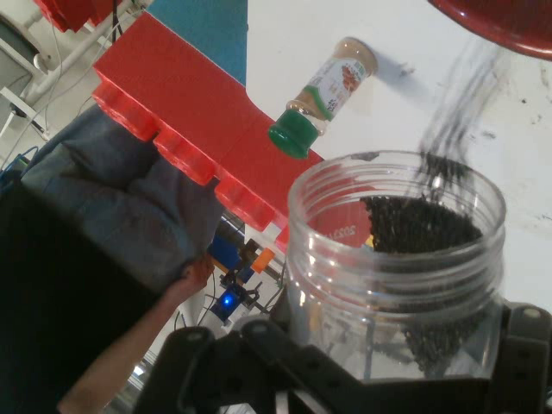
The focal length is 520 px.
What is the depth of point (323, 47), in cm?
45.5
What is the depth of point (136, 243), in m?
1.055
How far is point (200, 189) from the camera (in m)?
1.120
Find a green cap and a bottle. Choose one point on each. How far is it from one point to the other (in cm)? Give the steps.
Green cap: at (294, 134), depth ≈ 39.3 cm
Bottle: at (307, 116), depth ≈ 39.8 cm
Gap across the image ≈ 1.8 cm
Depth gap = 39.8 - 39.3 = 0.5 cm
Total distance = √(gap across the image² + depth gap²) = √(1.8² + 0.5²) = 1.9 cm
